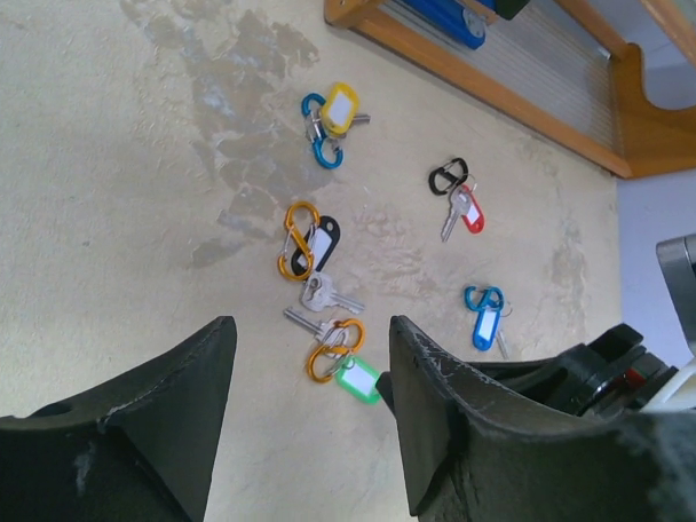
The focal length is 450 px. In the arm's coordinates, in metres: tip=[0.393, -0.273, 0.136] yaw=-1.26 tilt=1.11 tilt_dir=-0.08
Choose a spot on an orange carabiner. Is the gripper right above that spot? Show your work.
Orange carabiner: at (293, 235)
Spot straight below the gripper: (187, 323)
Gap right in the image ~ 0.062 m
Gap up in the image ~ 0.053 m
Image right, in the arm's axes = (cos(yaw), sin(yaw)) = (cos(-1.26), sin(-1.26)) = (0.306, -0.952)
Image up, in the arm's axes = (-sin(yaw), cos(yaw)) = (0.952, 0.306)
Move = gap right * image right + gap up * image up = 0.062 * (0.306, -0.952) + 0.053 * (0.952, 0.306) = (0.069, -0.043) m
Target = tip + move = (0.393, -0.273) + (0.069, -0.043) = (0.462, -0.316) m
Length of the move = sqrt(0.069**2 + (-0.043)**2) = 0.081 m
Lined up (within 0.02 m)? 0.081 >= 0.02, so no
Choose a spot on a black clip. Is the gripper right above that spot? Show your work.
Black clip: at (441, 172)
Spot straight below the gripper: (187, 323)
Gap right in the image ~ 0.204 m
Gap up in the image ~ 0.122 m
Image right, in the arm's axes = (cos(yaw), sin(yaw)) = (cos(-1.26), sin(-1.26)) = (0.306, -0.952)
Image up, in the arm's axes = (-sin(yaw), cos(yaw)) = (0.952, 0.306)
Move = gap right * image right + gap up * image up = 0.204 * (0.306, -0.952) + 0.122 * (0.952, 0.306) = (0.179, -0.157) m
Target = tip + move = (0.393, -0.273) + (0.179, -0.157) = (0.572, -0.430) m
Length of the move = sqrt(0.179**2 + (-0.157)**2) = 0.238 m
Lined up (within 0.02 m)? 0.238 >= 0.02, so no
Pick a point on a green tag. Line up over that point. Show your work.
Green tag: at (357, 378)
Spot straight below the gripper: (187, 323)
Gap right in the image ~ 0.118 m
Gap up in the image ~ -0.038 m
Image right, in the arm's axes = (cos(yaw), sin(yaw)) = (cos(-1.26), sin(-1.26)) = (0.306, -0.952)
Image up, in the arm's axes = (-sin(yaw), cos(yaw)) = (0.952, 0.306)
Move = gap right * image right + gap up * image up = 0.118 * (0.306, -0.952) + (-0.038) * (0.952, 0.306) = (0.000, -0.124) m
Target = tip + move = (0.393, -0.273) + (0.000, -0.124) = (0.393, -0.397) m
Length of the move = sqrt(0.000**2 + (-0.124)**2) = 0.124 m
Lined up to begin with (within 0.02 m)? 0.124 >= 0.02, so no
